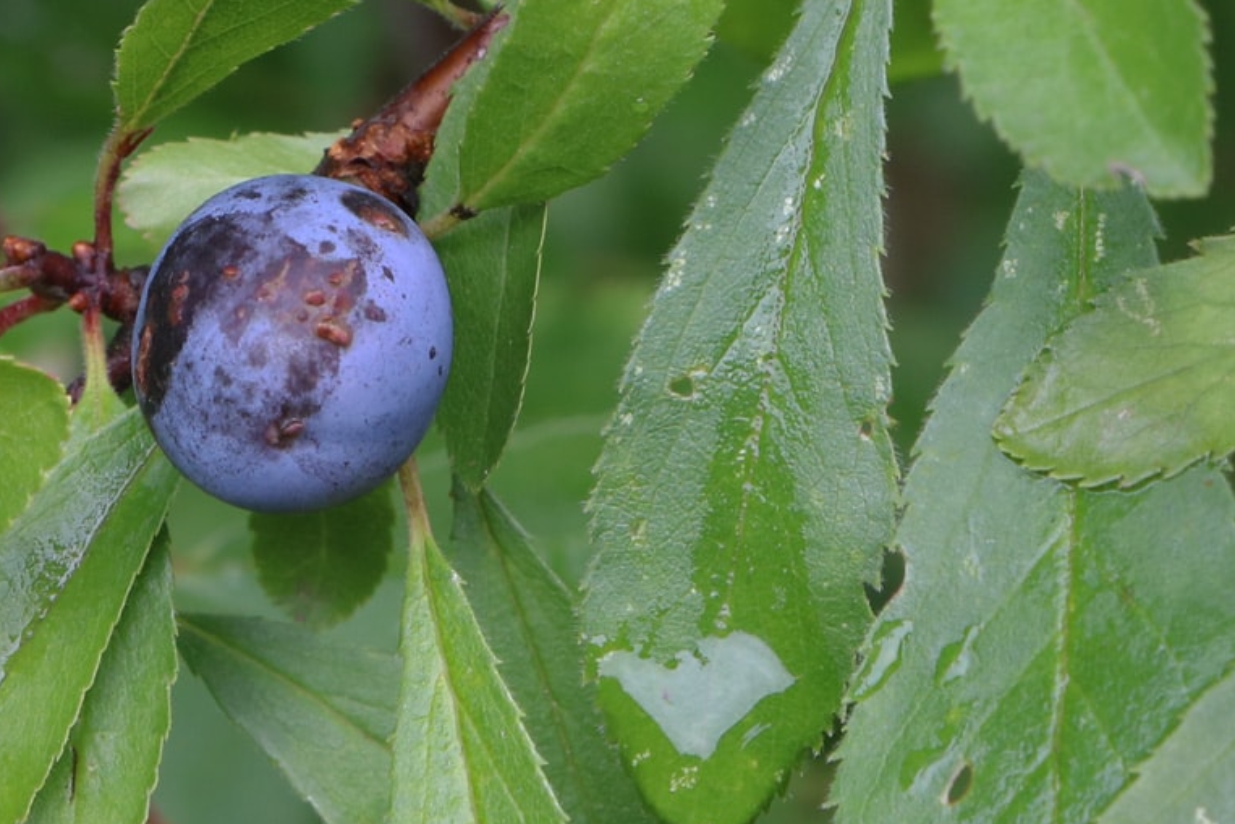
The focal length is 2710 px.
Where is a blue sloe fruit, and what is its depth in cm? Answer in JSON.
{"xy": [293, 342], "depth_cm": 10.3}
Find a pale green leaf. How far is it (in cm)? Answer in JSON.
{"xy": [753, 429], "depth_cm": 10.8}
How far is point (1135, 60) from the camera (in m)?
0.096
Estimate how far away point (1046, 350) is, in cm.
10.7
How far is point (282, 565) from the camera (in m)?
0.123
